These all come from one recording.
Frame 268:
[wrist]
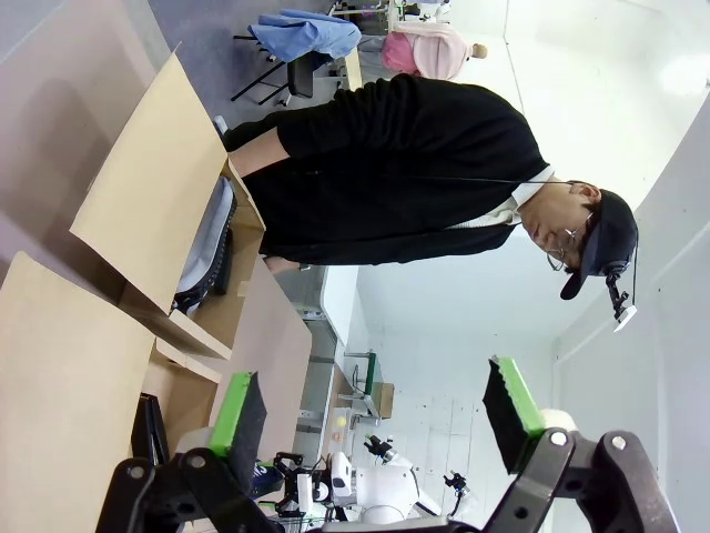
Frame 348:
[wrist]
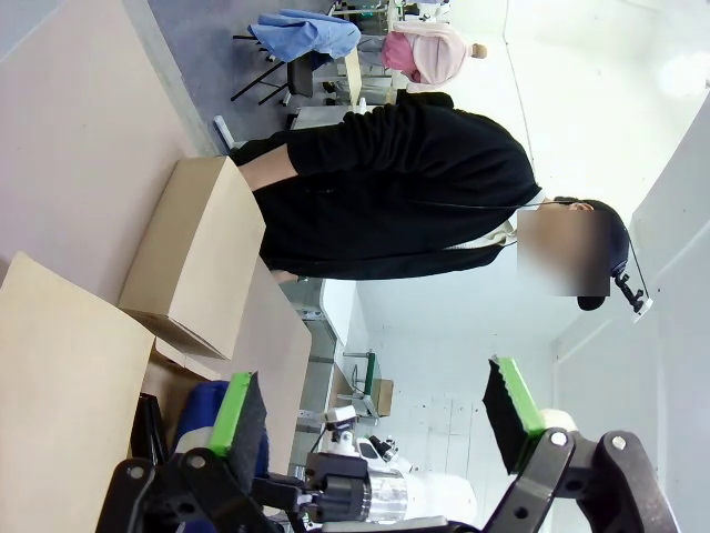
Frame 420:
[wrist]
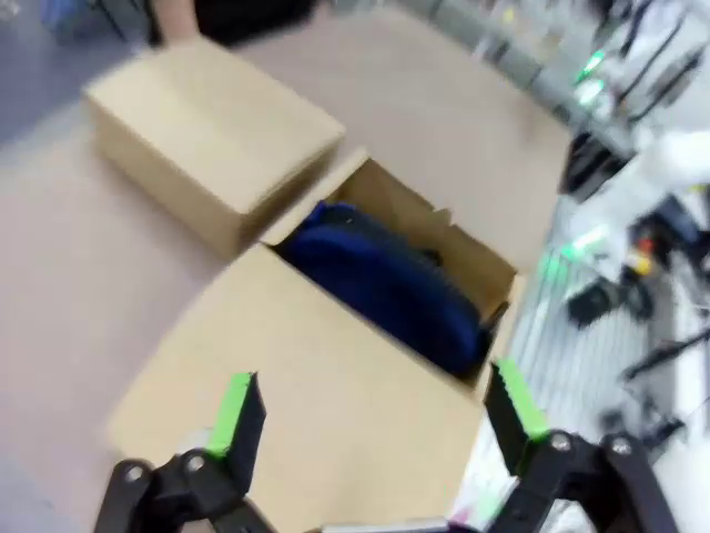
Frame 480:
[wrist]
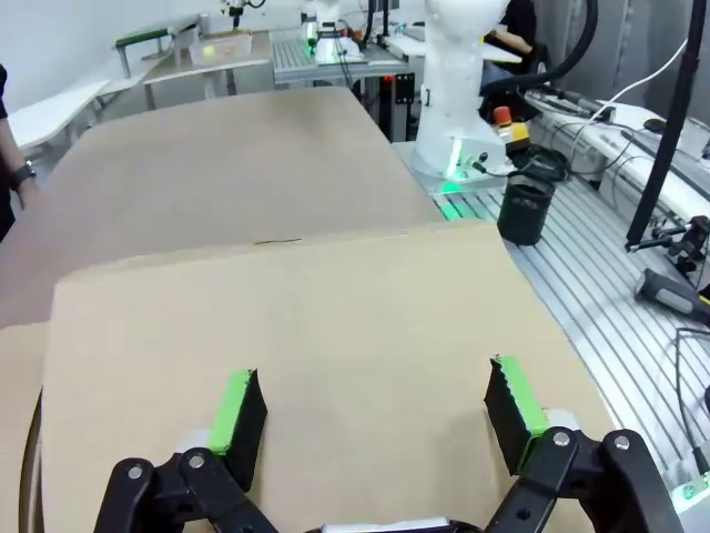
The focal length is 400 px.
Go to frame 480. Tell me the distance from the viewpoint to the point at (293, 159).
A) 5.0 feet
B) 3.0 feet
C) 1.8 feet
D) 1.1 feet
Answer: C
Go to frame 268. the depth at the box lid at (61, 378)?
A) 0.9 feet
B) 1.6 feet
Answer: A
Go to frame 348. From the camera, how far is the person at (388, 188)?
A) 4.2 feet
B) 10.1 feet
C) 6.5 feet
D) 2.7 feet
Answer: D
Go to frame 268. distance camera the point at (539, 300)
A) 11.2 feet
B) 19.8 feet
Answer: A
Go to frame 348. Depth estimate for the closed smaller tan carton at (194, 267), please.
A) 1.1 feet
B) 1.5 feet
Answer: B
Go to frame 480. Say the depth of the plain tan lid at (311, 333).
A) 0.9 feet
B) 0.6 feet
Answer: B
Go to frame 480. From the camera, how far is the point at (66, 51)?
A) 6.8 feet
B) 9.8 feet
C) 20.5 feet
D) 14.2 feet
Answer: A
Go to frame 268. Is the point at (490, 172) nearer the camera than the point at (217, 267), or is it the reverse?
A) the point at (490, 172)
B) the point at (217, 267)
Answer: B
